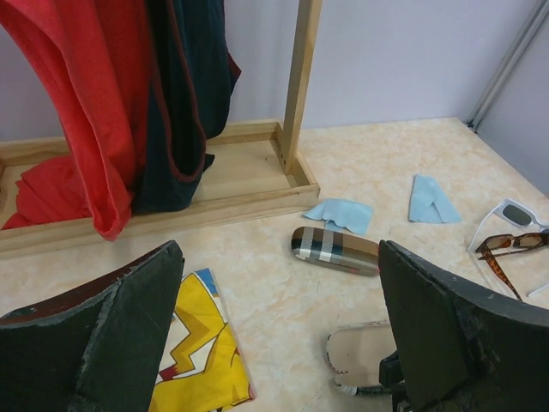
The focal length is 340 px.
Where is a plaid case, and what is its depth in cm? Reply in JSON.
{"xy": [349, 253], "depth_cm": 53.2}
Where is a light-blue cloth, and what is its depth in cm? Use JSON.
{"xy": [431, 206], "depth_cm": 68.2}
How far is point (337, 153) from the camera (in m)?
0.772
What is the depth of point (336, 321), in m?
0.493
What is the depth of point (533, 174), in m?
0.836
